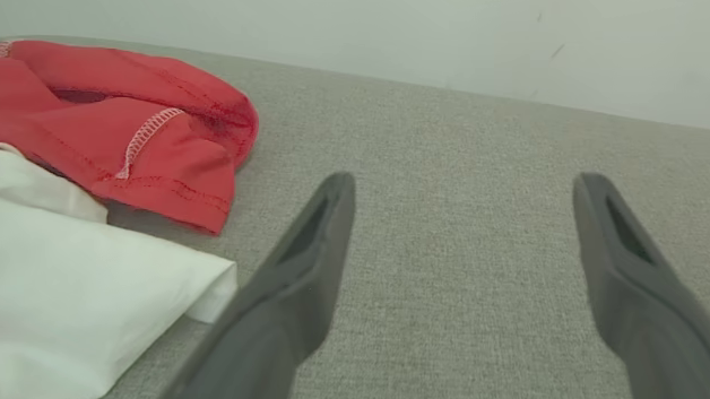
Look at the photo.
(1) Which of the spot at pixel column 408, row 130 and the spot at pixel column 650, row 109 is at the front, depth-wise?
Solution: The spot at pixel column 408, row 130.
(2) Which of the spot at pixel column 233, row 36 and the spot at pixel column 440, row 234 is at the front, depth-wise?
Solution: The spot at pixel column 440, row 234.
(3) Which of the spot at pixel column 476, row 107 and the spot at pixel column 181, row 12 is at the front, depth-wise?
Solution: The spot at pixel column 476, row 107.
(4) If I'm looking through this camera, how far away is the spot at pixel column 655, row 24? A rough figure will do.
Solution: 56 centimeters.
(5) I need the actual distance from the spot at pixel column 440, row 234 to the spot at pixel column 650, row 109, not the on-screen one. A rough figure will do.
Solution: 49 centimeters.
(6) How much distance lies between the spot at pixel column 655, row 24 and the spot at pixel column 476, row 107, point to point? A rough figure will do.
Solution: 31 centimeters.
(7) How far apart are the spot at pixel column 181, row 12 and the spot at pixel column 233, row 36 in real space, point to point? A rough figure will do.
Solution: 6 centimeters.
